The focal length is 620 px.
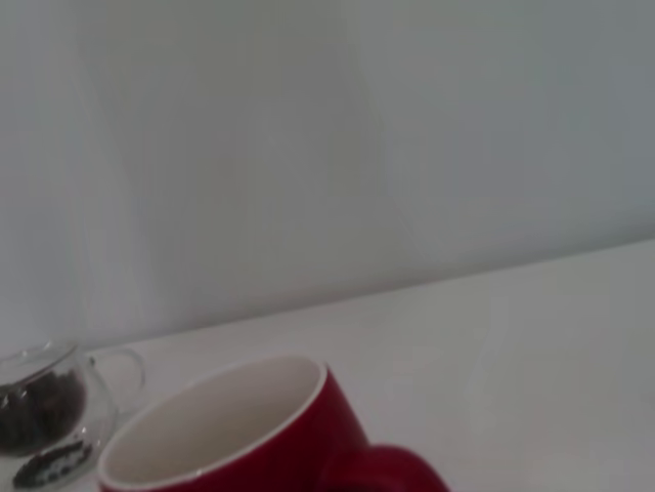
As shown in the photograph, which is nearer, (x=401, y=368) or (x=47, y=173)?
(x=401, y=368)

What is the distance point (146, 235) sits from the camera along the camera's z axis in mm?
632

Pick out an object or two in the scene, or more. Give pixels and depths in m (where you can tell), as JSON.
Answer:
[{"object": "light wall", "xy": [358, 144], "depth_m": 0.551}, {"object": "glass", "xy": [46, 411]}, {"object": "cup", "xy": [241, 436]}]

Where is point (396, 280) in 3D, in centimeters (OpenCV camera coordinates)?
(5.9, 3.1, 59.2)

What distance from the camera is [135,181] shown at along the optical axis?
61.4cm

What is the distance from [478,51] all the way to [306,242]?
0.230m

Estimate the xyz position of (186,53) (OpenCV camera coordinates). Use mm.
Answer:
(-132, -173, 557)

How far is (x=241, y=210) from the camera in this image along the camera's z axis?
60.0 cm

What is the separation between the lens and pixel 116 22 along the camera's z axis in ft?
1.843

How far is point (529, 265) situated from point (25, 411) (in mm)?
407

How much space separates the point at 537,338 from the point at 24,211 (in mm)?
529

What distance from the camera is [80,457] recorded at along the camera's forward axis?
1.386ft

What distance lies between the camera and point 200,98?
22.41 inches

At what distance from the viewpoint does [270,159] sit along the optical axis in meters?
0.575

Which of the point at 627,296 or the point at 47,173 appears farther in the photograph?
the point at 47,173

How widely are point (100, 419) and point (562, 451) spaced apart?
0.317m

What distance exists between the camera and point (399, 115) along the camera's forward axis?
534 mm
